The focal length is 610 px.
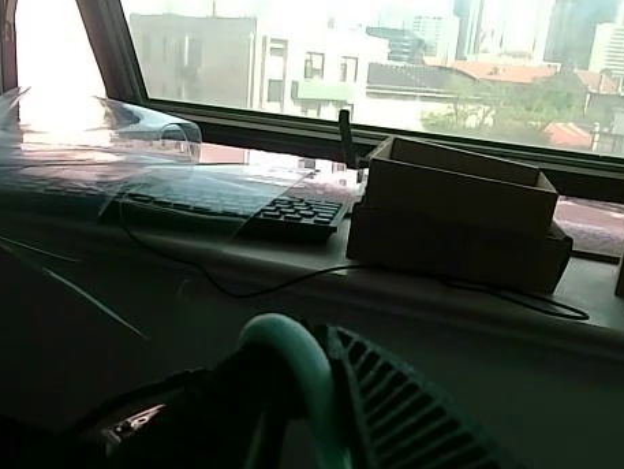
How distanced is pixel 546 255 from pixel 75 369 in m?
0.520

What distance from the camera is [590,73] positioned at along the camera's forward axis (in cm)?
90.8

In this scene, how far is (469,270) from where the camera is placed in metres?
0.585

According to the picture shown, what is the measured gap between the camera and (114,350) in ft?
2.243

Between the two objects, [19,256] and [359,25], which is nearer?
[19,256]

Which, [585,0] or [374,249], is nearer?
[374,249]

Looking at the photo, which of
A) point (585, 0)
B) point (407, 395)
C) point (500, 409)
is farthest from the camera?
point (585, 0)

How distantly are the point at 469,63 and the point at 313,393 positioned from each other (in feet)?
3.083

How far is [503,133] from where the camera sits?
0.983m

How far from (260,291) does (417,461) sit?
1.681 feet

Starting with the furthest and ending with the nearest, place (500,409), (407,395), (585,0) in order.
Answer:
(585,0)
(500,409)
(407,395)

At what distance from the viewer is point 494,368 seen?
545 millimetres

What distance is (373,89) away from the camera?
3.428 ft

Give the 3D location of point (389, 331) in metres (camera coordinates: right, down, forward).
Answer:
(0.072, 0.090, 0.566)

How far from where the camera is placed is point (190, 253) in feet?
2.016

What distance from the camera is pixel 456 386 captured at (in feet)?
1.812

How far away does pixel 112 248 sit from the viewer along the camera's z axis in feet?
2.134

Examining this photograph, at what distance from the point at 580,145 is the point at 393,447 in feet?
3.150

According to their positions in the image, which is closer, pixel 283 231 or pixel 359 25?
pixel 283 231

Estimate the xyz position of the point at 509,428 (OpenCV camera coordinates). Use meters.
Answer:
(0.177, 0.174, 0.539)

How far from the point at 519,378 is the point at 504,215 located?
149 millimetres

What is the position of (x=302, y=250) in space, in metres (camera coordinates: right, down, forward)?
(-0.010, 0.017, 0.628)

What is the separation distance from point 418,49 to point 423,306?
1.894 ft
